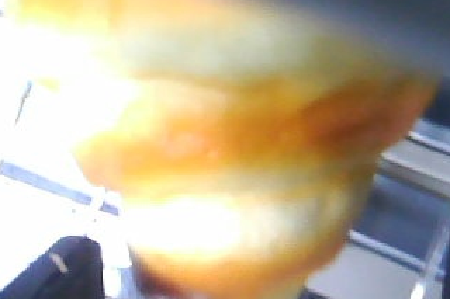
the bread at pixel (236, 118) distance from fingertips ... 3.1 cm
